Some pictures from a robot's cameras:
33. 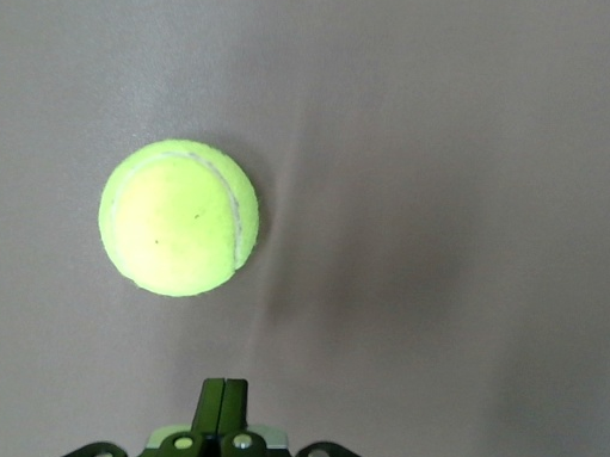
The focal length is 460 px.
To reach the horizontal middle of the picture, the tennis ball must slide right.
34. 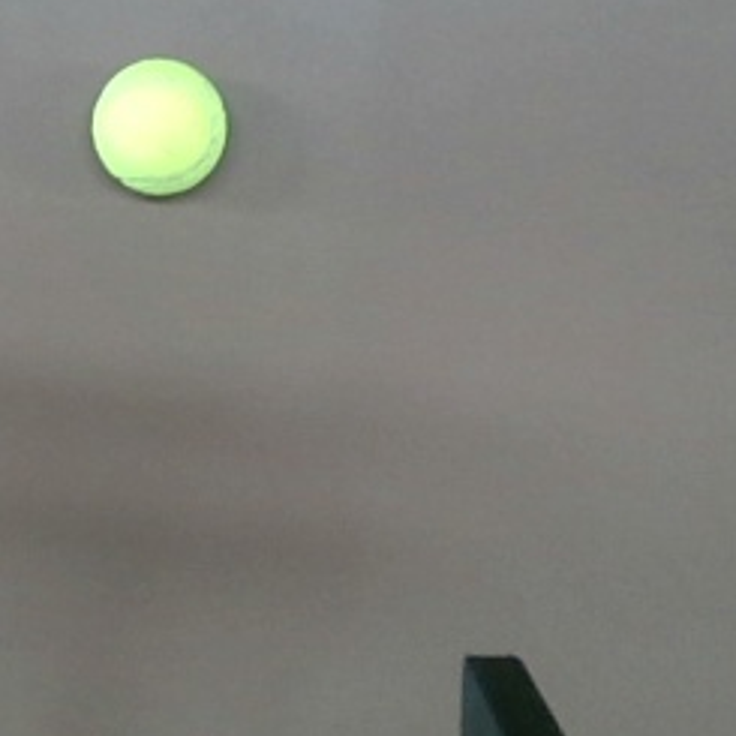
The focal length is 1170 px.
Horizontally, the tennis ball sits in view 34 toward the left.
